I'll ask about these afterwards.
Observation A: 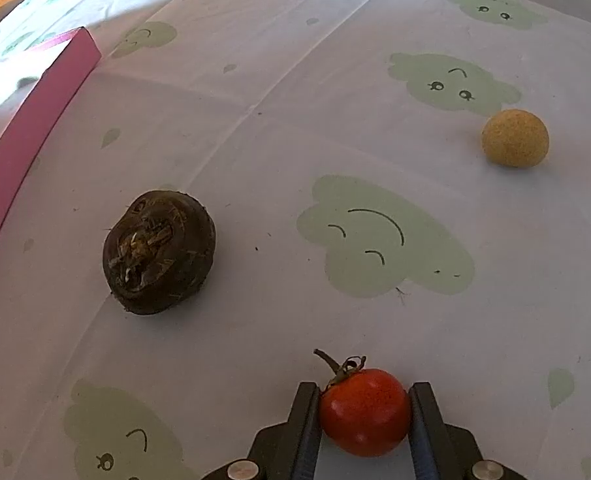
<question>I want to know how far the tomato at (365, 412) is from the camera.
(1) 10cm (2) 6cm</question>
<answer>1</answer>
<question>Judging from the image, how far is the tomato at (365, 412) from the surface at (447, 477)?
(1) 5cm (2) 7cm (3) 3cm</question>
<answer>3</answer>
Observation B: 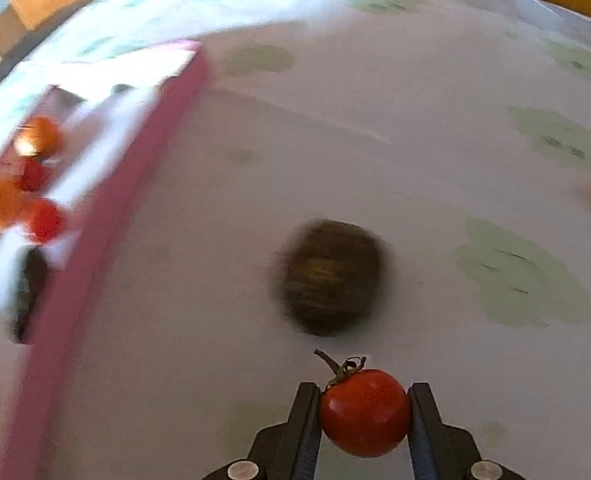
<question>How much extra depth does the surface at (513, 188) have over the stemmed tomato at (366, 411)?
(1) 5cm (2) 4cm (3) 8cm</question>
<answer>3</answer>
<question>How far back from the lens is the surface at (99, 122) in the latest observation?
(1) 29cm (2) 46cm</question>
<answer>1</answer>
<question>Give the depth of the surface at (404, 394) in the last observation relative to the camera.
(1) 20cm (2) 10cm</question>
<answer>2</answer>
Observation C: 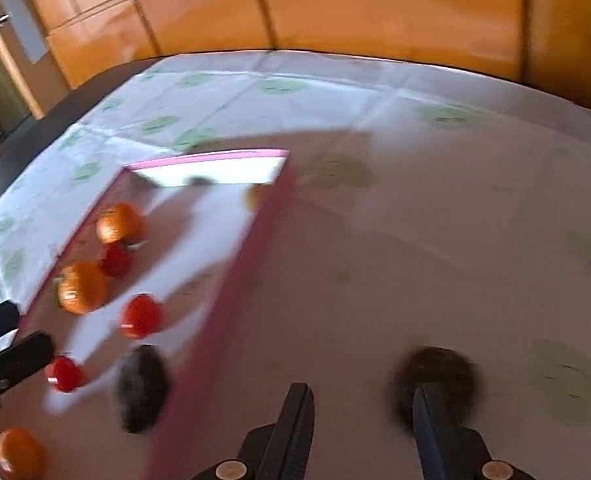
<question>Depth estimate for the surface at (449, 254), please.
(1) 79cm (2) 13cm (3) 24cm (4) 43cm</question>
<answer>3</answer>
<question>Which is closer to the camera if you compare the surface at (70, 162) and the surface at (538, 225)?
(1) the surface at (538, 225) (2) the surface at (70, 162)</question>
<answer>1</answer>
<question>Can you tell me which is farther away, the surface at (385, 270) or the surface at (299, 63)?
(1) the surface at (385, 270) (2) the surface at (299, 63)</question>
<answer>2</answer>
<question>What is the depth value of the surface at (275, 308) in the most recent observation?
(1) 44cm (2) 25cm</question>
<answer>2</answer>
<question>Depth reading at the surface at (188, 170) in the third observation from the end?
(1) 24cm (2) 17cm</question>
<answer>2</answer>
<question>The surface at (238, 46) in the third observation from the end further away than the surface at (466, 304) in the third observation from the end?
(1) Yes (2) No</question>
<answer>1</answer>
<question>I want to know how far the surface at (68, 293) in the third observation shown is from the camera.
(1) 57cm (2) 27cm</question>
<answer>2</answer>
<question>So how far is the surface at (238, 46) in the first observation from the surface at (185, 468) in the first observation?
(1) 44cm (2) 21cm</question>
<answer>2</answer>
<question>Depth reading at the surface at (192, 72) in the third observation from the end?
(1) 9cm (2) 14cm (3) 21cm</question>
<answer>3</answer>
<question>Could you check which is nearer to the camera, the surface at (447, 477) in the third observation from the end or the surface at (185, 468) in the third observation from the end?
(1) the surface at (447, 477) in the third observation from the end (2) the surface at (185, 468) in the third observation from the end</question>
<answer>1</answer>
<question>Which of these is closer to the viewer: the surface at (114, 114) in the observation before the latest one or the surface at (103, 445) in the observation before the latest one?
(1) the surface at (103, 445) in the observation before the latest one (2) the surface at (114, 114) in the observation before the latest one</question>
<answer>1</answer>
